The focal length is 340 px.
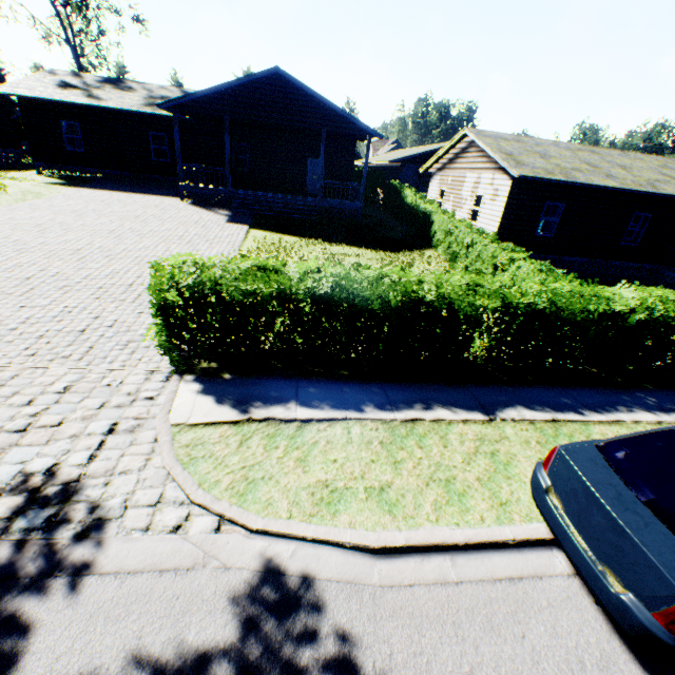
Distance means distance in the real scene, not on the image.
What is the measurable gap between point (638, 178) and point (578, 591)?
20.6 metres

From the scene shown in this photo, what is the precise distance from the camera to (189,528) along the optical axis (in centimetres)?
374

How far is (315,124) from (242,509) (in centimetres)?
1910

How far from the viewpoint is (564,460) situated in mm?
3729

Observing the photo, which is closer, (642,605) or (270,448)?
(642,605)

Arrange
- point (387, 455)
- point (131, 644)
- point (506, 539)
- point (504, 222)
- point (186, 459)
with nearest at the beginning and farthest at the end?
point (131, 644), point (506, 539), point (186, 459), point (387, 455), point (504, 222)

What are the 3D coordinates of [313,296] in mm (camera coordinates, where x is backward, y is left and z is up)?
(-6121, 430, 736)

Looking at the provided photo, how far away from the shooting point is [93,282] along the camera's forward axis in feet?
30.1

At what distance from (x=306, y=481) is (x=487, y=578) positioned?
7.47 feet

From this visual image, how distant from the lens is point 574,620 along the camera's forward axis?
3.37 meters

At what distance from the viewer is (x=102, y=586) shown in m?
3.16

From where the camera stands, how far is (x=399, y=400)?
6219mm

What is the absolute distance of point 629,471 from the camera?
3479 millimetres

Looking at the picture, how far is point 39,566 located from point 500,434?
6121 millimetres

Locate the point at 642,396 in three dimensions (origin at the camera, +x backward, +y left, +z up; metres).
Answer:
(-7.34, -6.64, -1.27)

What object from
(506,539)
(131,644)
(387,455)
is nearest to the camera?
(131,644)

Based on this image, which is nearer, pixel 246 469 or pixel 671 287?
pixel 246 469

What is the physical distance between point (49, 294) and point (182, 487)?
731 cm

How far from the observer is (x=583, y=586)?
3.67m

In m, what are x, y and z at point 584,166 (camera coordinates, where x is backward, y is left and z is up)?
(-16.78, -12.30, 8.52)

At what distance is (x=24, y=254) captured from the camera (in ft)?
33.4

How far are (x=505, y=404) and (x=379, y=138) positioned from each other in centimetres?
1650
